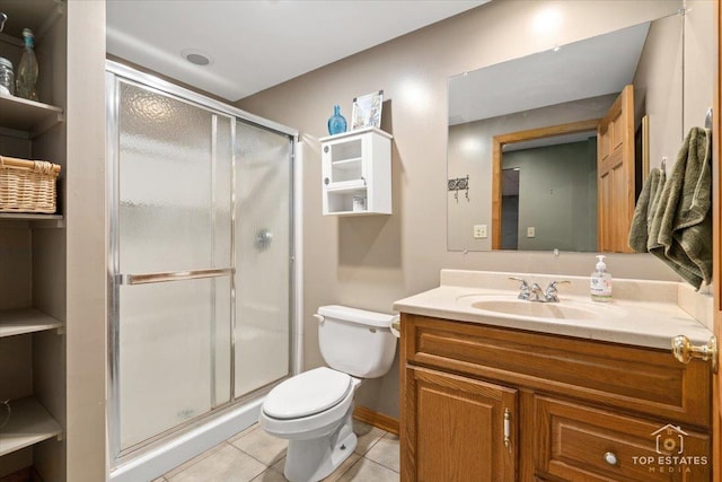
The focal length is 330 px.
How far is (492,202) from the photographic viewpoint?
1.66 m

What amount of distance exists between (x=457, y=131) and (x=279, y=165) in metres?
1.22

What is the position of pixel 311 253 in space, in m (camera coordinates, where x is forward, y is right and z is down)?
(2.33, -0.35, 0.09)

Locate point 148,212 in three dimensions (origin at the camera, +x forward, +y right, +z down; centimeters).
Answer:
(167, -108, -14)

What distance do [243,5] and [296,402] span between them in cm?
194

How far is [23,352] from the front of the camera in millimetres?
1390

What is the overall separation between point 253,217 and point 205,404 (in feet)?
3.74

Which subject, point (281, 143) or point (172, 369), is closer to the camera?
point (172, 369)

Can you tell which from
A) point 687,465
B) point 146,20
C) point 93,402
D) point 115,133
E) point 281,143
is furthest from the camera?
point 281,143

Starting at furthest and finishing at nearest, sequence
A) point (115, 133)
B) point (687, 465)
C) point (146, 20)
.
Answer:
1. point (146, 20)
2. point (115, 133)
3. point (687, 465)

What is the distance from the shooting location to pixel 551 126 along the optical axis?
1.53 meters

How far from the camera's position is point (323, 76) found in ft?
7.34

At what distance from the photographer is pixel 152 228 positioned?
66.6 inches

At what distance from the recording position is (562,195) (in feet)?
4.93

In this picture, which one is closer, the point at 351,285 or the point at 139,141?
the point at 139,141

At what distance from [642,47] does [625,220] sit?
697 mm

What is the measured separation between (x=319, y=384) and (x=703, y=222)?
1.55m

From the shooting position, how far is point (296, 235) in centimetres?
239

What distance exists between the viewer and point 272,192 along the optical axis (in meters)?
2.28

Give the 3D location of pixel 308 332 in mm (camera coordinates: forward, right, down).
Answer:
(2355, -373, 650)

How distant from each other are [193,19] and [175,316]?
1.60m

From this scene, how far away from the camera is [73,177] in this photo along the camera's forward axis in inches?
46.3

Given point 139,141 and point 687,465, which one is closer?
point 687,465
